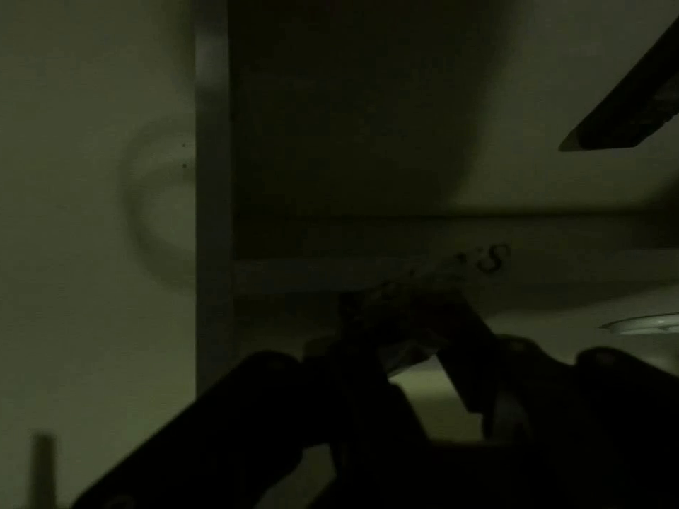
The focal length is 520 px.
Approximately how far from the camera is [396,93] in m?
0.382

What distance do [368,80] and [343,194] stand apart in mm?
159

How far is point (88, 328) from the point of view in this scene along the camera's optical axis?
52.4cm

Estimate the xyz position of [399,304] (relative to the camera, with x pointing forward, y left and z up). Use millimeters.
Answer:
(157, -18, -15)

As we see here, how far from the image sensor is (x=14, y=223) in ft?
1.683

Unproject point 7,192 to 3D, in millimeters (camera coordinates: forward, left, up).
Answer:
(500, 331, 62)

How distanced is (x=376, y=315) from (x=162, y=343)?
43.6 centimetres

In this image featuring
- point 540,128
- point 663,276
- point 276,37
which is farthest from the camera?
point 540,128

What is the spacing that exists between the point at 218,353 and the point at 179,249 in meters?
0.394

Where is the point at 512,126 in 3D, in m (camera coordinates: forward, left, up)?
(0.437, -0.142, 0.106)

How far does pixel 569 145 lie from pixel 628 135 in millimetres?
50

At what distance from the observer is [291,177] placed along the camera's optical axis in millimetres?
471

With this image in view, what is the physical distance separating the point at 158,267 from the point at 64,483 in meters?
0.227

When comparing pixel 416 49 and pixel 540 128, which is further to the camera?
pixel 540 128

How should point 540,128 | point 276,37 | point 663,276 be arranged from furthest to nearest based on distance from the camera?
point 540,128 → point 276,37 → point 663,276

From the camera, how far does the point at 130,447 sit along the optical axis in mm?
506

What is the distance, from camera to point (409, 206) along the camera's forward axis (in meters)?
0.546

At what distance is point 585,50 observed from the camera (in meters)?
0.360

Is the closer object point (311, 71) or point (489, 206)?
point (311, 71)

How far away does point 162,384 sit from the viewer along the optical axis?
1.732 feet

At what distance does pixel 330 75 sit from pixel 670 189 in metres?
0.411

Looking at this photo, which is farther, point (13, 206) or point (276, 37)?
point (13, 206)

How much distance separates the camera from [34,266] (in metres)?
0.522
